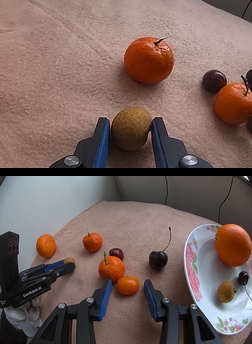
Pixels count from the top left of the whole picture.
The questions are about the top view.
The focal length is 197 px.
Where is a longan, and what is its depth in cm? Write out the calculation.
Pixel: (130, 128)
Endpoints: (127, 150), (134, 106)
Span in the image = √((134 - 127)² + (150 - 106)²) = 45 px
Physical span ≈ 2.7 cm
Distance = focal length × physical span / span in the image = 197 × 2.7 / 45 = 11.8 cm
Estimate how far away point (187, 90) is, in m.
0.171
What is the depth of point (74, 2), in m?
0.219
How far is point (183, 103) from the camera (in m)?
0.159
